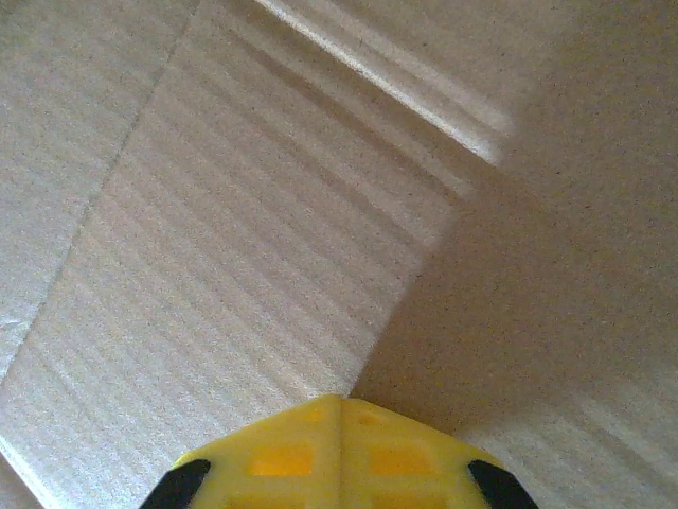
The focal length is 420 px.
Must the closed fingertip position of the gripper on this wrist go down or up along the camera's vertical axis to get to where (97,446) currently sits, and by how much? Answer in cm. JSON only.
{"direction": "down", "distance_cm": 2.0}

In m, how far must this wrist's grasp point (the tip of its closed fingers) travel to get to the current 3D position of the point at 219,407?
0.035

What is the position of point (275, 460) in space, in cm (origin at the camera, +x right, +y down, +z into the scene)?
(-1.1, 3.5, 7.1)

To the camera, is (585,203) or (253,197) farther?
(253,197)

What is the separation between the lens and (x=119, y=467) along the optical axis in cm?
12.1

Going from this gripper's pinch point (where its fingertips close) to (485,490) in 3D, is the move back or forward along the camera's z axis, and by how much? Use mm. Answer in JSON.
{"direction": "back", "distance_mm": 37}

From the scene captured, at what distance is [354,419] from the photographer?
79 millimetres

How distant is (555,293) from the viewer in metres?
0.080

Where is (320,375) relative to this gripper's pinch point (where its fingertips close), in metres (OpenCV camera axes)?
(-0.005, -0.008, 0.005)

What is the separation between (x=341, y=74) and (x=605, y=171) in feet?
0.184

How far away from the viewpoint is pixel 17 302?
0.429 ft

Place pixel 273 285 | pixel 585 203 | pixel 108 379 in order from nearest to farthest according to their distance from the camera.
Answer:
pixel 585 203 < pixel 273 285 < pixel 108 379

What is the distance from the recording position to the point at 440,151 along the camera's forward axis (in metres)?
0.085

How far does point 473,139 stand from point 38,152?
0.123 metres

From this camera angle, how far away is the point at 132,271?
0.114 meters

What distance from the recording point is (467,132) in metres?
0.083

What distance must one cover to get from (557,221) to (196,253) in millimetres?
83

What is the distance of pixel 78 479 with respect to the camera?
0.127 metres

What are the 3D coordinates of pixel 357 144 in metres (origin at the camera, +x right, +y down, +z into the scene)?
(0.004, -0.025, 0.091)

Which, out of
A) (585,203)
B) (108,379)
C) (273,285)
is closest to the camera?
(585,203)

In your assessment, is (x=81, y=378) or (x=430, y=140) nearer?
(x=430, y=140)

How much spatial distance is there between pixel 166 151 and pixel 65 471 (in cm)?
10.5

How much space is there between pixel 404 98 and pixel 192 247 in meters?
0.063

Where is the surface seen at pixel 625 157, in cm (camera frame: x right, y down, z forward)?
(5.2, -1.8, 7.5)

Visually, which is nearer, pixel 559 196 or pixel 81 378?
pixel 559 196

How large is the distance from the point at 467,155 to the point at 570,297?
1.33 inches

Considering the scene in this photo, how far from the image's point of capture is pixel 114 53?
11.1 cm
